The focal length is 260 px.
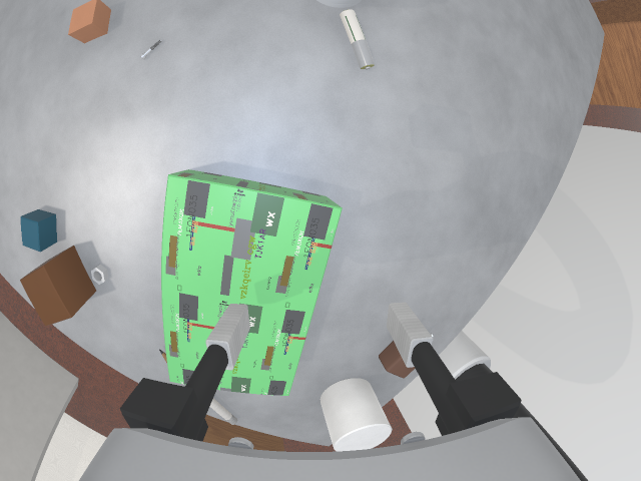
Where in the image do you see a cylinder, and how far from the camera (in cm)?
(354, 415), 19.4 cm

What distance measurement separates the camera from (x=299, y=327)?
0.156m

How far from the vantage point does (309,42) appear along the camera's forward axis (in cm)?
13.7

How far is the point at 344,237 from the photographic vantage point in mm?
186

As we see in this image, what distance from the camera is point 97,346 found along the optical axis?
0.171m

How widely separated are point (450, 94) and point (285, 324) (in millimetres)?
207

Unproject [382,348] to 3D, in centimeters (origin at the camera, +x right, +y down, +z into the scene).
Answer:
(5.9, 10.4, 23.2)

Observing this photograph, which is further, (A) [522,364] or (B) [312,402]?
(A) [522,364]

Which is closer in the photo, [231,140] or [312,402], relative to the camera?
[231,140]

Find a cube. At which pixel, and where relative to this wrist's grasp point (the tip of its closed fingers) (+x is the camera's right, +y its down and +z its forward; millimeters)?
[58,287], offset (-180, -5, -10)

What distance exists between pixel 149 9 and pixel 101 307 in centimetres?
23.4

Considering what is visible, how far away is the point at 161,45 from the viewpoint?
0.115 metres

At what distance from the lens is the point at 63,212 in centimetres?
13.2

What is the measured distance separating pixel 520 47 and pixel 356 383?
0.387 m

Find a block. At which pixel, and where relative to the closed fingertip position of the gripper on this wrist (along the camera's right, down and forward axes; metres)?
(38, 229), offset (-0.203, -0.045, -0.014)

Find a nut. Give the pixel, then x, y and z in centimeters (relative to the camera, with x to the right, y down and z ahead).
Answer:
(97,276), at (-17.5, 2.8, 15.1)

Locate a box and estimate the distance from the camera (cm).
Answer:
(245, 267), 13.6 cm

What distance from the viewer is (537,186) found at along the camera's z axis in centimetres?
21.6

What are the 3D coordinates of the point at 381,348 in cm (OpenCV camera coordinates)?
(5.8, 10.3, 23.2)

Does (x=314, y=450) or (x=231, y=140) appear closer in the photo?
(x=231, y=140)

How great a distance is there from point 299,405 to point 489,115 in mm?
337

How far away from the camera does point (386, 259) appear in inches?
7.86

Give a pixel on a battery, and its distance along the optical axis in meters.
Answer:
(357,39), 0.133 meters
